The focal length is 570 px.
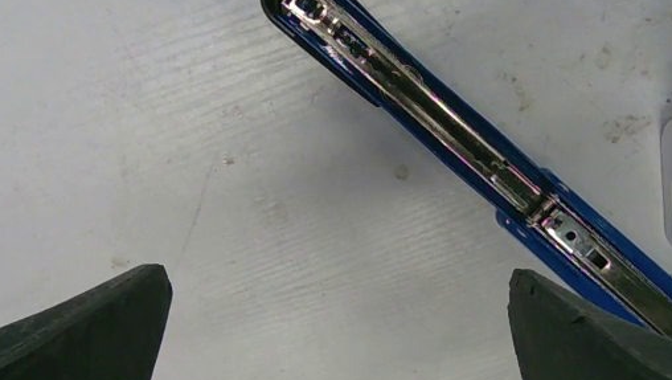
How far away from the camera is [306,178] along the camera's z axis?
0.259 m

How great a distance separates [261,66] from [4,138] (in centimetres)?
11.9

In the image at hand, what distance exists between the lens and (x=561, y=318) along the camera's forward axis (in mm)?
110

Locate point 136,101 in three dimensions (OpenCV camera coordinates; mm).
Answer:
(-86, -38, 254)

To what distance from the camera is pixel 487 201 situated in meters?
0.259

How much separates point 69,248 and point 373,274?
0.142 m

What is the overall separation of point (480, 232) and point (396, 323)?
0.060m

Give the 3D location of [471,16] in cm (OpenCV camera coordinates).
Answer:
(5.8, -7.3, 24.3)

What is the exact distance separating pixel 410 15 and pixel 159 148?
124 millimetres

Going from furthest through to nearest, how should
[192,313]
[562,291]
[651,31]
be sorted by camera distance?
[192,313] → [651,31] → [562,291]

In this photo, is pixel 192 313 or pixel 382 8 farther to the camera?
pixel 192 313

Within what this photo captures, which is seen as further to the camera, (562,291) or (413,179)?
(413,179)

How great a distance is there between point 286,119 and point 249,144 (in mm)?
20

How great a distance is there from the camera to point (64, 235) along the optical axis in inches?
10.53

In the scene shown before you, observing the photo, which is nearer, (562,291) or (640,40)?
(562,291)

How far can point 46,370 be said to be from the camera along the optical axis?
93mm

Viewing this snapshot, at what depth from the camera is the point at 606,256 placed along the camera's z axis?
9.27 inches

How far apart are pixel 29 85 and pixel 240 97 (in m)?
0.091

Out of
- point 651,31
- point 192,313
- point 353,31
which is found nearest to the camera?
point 353,31

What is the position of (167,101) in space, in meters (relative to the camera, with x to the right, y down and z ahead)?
(-0.073, -0.038, 0.254)

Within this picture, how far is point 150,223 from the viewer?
0.870 ft

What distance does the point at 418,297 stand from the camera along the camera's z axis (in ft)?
0.884

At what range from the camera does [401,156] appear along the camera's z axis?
0.841 ft
